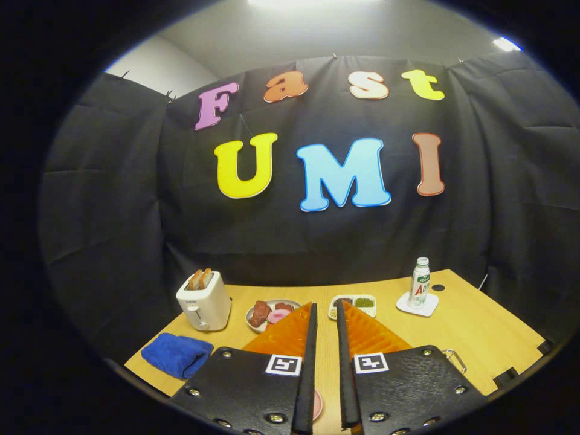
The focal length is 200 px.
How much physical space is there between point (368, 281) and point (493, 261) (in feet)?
2.288

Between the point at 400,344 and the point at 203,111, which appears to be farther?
the point at 203,111

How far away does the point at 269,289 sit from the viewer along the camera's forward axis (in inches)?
32.81

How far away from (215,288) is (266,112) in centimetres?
85.2

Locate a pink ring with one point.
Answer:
(318, 405)

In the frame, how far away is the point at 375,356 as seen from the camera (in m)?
0.057

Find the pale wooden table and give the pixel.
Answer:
[480,326]

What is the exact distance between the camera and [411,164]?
28.72 inches

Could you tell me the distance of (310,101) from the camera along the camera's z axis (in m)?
0.770

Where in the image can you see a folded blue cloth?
(177, 354)

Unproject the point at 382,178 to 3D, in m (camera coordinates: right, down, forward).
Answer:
(0.381, -0.194, 0.755)

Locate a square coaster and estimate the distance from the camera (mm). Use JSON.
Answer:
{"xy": [427, 307], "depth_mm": 474}

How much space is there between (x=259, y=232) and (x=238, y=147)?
0.445m

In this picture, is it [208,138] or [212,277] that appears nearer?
[212,277]

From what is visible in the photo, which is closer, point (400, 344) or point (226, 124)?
point (400, 344)

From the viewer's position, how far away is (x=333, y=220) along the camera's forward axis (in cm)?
80.0

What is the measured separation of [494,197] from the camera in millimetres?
588

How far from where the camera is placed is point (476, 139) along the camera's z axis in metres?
0.616

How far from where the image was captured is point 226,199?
2.817 ft

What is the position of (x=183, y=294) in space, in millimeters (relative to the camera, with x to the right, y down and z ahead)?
(-339, 258, 503)

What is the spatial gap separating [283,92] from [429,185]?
0.864 m
